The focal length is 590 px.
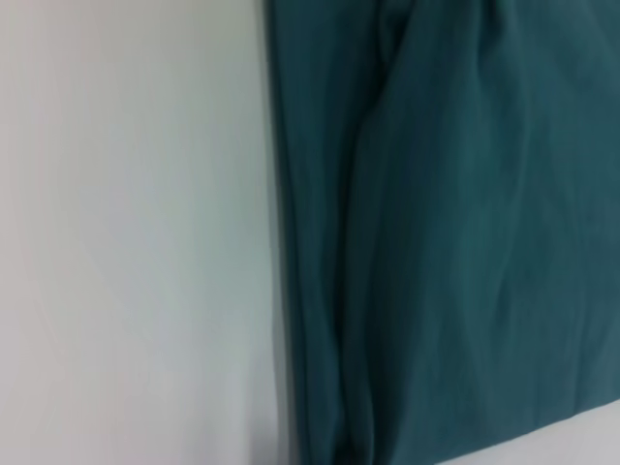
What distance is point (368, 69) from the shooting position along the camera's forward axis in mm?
223

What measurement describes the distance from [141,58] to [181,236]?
5.1 centimetres

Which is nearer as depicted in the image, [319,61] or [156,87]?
[156,87]

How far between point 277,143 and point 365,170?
39 millimetres

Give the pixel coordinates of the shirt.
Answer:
(465,243)

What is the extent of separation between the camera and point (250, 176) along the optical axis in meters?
0.185

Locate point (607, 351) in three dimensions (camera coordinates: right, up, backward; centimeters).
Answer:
(16.8, -6.4, -33.0)

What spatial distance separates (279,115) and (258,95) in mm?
12

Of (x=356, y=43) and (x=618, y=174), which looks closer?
(x=356, y=43)

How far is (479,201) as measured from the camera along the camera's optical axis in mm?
242

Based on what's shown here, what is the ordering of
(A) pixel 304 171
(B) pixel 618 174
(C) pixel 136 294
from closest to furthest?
(C) pixel 136 294, (A) pixel 304 171, (B) pixel 618 174

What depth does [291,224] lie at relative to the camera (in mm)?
199

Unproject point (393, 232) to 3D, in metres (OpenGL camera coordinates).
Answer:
(0.033, 0.002, -0.218)

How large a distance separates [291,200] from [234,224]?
27mm

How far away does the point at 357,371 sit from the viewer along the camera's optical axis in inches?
8.58

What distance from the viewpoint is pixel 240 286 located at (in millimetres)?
182

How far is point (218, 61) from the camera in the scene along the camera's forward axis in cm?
18.0

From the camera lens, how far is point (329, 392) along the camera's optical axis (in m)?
0.205
